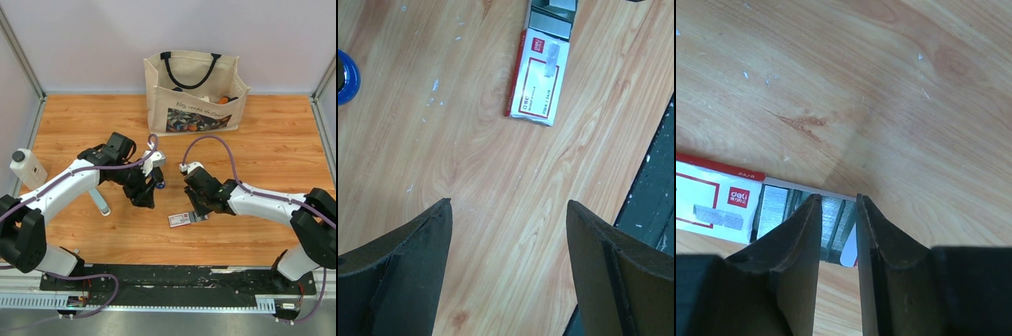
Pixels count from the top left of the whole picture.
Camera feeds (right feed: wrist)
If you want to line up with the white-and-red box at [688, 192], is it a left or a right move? left
